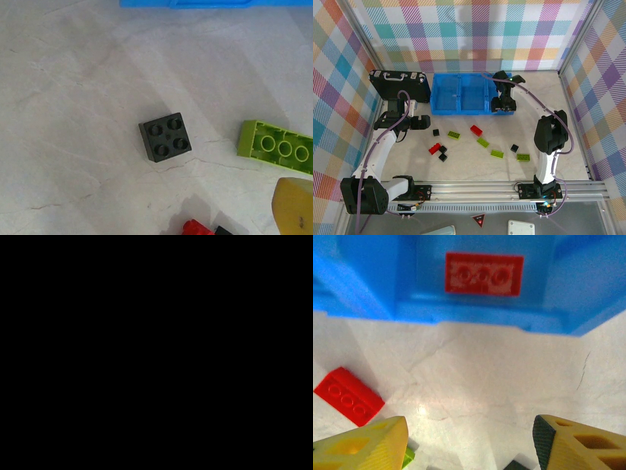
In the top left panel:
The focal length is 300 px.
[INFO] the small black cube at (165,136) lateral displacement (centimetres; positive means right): 3.3
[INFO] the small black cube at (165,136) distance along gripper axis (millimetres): 121
